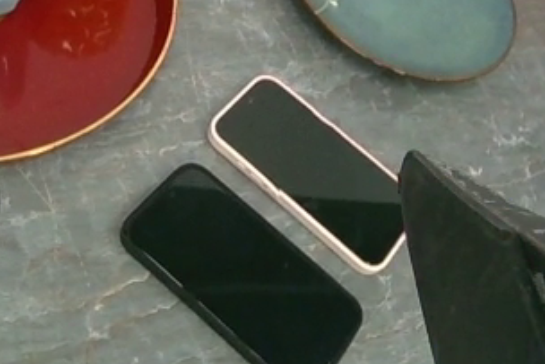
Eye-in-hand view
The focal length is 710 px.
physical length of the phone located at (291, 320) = 15.1 centimetres
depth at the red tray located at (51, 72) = 48.2 centimetres
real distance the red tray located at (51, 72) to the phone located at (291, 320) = 22.6 centimetres
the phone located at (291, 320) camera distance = 42.2 centimetres
